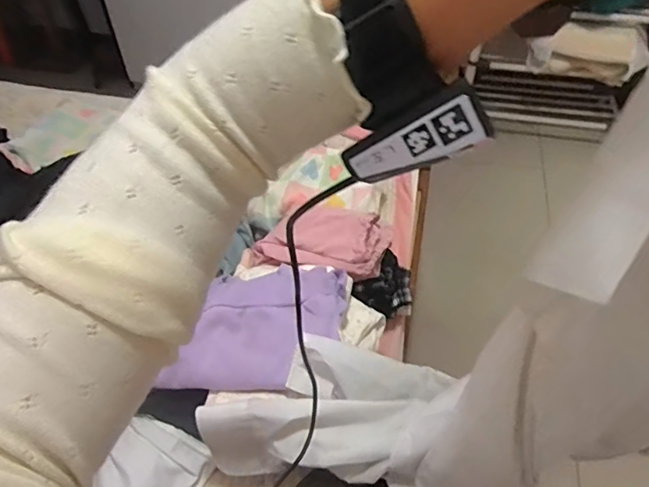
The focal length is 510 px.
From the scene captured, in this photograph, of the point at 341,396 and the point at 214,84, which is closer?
the point at 214,84

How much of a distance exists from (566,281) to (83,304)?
8.94 inches

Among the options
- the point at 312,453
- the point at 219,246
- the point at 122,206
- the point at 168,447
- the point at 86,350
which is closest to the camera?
the point at 86,350

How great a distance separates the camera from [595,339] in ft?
1.15

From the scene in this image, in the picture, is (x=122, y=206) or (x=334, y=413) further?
(x=334, y=413)

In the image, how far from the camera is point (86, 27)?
2.26 metres

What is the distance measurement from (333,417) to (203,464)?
0.729ft

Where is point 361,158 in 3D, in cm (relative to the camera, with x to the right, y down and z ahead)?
(1.8, -4.2, 24.9)

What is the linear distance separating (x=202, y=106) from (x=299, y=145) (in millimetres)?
52

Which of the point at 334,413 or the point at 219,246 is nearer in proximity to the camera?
the point at 219,246

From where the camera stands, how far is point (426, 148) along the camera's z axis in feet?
0.79

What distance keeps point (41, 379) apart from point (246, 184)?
0.414 feet

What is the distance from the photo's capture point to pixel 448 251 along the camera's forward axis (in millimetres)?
1493

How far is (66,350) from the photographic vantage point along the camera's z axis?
19.1 centimetres

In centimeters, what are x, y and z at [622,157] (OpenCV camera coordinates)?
(14.5, -4.2, 25.0)

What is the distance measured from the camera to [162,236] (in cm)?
21.8

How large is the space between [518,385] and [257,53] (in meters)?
0.33

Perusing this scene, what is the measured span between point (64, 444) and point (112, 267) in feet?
0.22

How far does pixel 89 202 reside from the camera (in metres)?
0.21

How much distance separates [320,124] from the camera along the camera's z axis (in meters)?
0.25

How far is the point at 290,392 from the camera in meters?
0.66

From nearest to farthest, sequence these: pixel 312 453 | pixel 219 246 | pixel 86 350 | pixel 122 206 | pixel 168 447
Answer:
1. pixel 86 350
2. pixel 122 206
3. pixel 219 246
4. pixel 312 453
5. pixel 168 447

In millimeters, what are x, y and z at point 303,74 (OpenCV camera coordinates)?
(-9, -76, 227)
